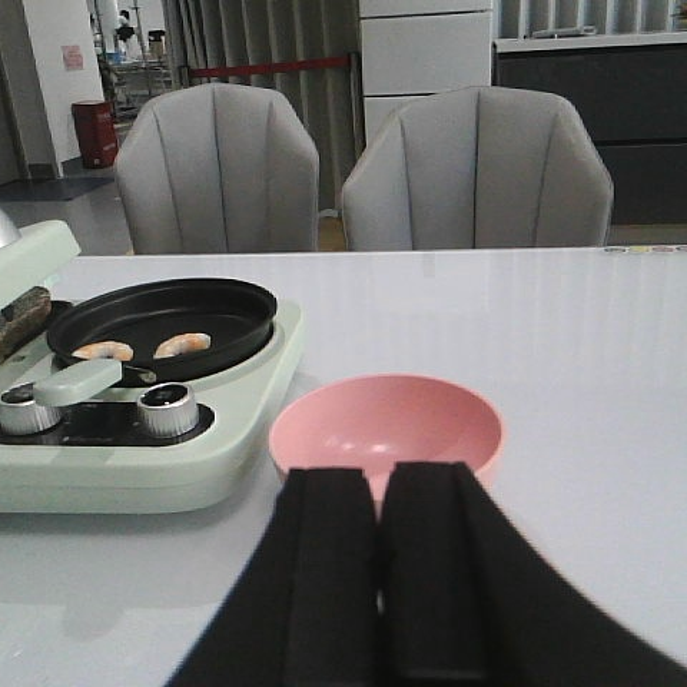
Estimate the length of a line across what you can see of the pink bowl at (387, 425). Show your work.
Physical span ≈ 12.9 cm
Opposite edges: (276, 466), (497, 412)
Apparent span = √((497 - 276)² + (466 - 412)²) = 228 px
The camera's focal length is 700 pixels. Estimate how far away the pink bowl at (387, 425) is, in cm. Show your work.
Depth = focal length · physical span / apparent span = 700 · 12.9 / 228 = 39.6 cm
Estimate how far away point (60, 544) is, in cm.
41.0
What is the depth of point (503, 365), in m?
0.59
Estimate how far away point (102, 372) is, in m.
0.40
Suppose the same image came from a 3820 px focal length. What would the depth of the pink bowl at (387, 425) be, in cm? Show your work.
Depth = focal length · physical span / apparent span = 3820 · 12.9 / 228 = 216.1 cm
